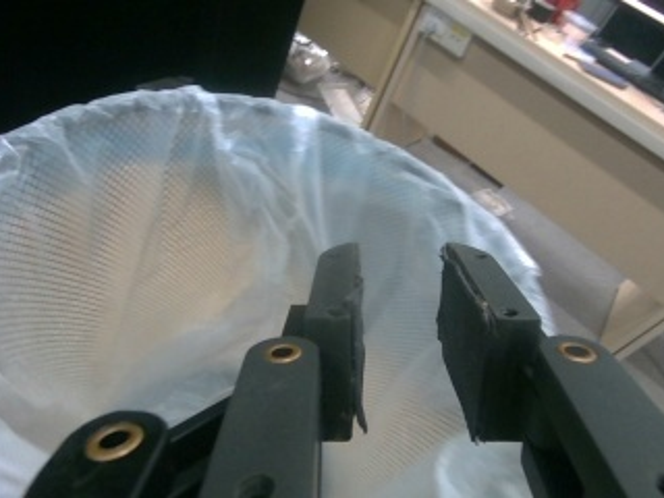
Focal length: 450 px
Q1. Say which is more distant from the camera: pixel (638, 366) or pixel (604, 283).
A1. pixel (604, 283)

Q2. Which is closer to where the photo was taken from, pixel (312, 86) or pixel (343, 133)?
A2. pixel (343, 133)

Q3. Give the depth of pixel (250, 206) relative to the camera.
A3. 0.26 meters

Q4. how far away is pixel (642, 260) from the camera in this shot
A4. 1.27 meters

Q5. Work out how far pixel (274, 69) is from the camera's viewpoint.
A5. 1.19 meters

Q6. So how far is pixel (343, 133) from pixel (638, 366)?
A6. 1.78 meters

